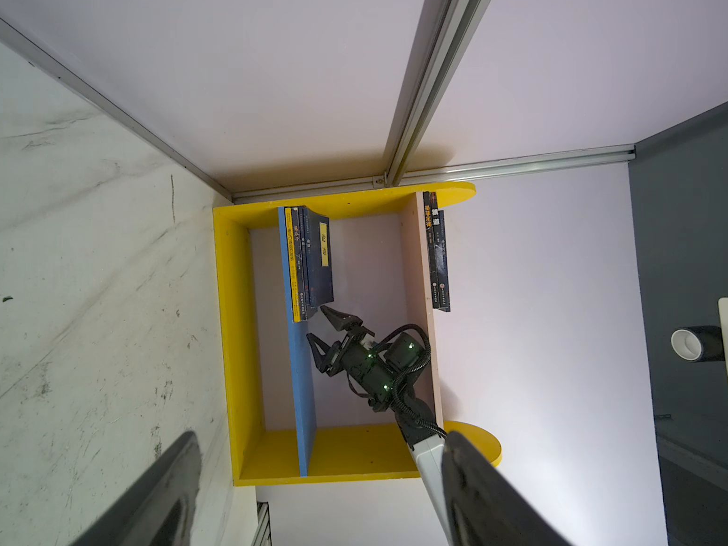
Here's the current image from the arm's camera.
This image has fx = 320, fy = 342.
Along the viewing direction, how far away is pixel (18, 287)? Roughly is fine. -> Approximately 21 centimetres.
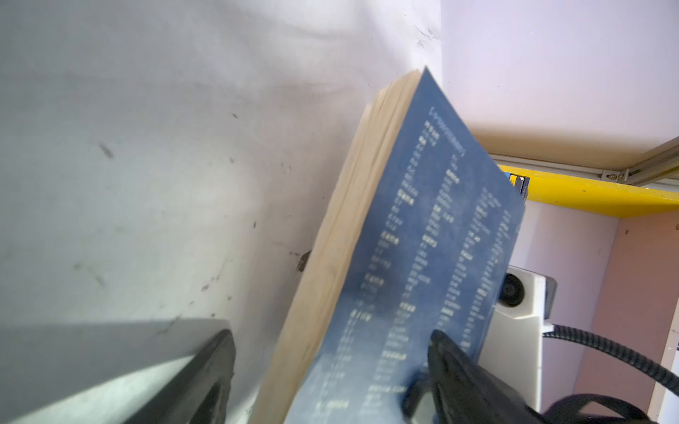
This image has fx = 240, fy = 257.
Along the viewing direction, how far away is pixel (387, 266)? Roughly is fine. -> Approximately 10 centimetres.
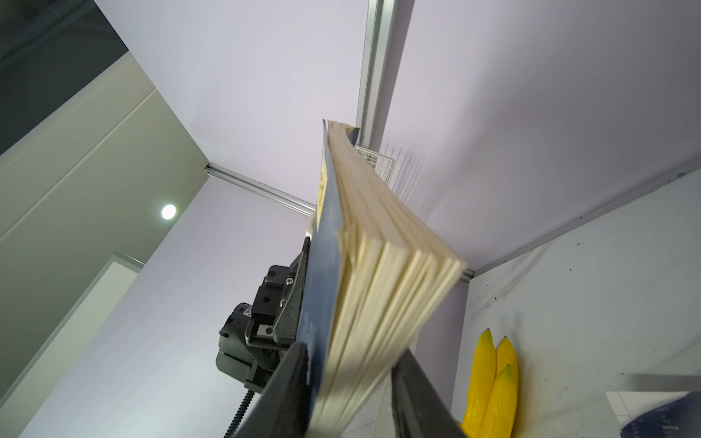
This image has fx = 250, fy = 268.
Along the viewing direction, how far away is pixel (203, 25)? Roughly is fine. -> Approximately 41 centimetres.
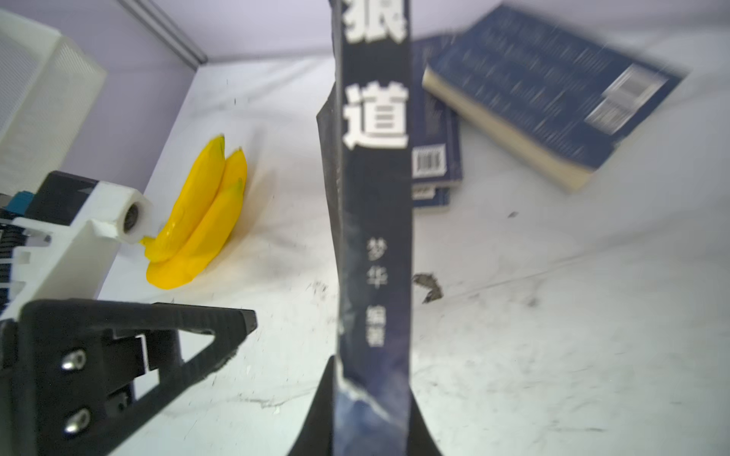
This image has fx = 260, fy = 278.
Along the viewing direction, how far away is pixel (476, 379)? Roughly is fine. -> Approximately 22 centimetres.
